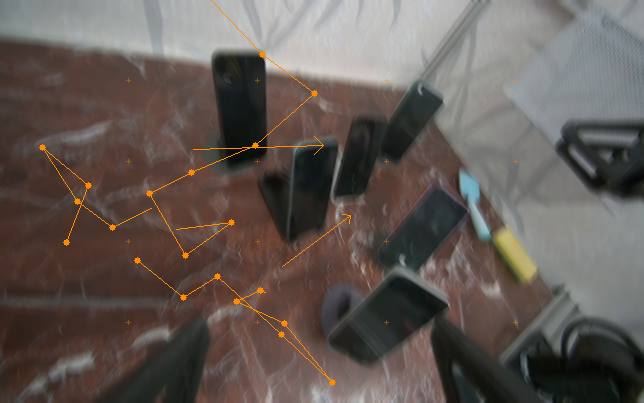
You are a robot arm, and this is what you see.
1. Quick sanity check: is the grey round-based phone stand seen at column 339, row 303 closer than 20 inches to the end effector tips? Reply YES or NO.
YES
